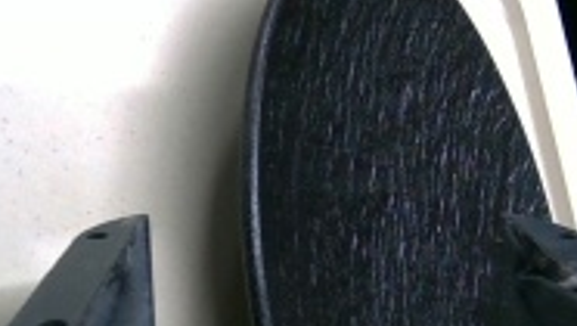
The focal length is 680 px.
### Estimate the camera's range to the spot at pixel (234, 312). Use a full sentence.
The distance between the lens and the spot at pixel (234, 312) is 14.4 centimeters.

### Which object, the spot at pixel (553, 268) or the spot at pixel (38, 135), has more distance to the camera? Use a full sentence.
Between the spot at pixel (553, 268) and the spot at pixel (38, 135), the greater distance from the camera belongs to the spot at pixel (38, 135).

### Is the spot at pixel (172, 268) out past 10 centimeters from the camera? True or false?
true

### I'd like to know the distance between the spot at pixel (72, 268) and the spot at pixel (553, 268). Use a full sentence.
The distance from the spot at pixel (72, 268) to the spot at pixel (553, 268) is 6.1 centimeters.

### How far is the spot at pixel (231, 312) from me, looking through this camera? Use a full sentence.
The spot at pixel (231, 312) lies at roughly 14.3 centimeters from the camera.

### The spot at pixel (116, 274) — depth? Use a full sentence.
Relative to the camera, the spot at pixel (116, 274) sits at a depth of 7.8 centimeters.

